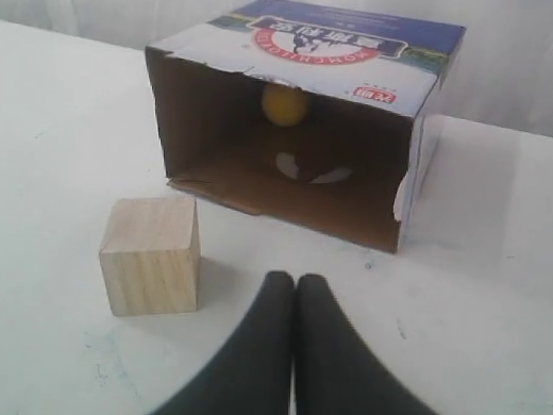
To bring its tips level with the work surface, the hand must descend 21.0 centimeters.
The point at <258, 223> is 0.0 centimeters above the work surface.
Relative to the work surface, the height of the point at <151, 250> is 6.2 centimeters.
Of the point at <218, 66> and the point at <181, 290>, the point at <181, 290> is lower.
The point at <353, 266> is 0.0 centimeters above the work surface.
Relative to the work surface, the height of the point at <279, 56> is 13.5 centimeters.
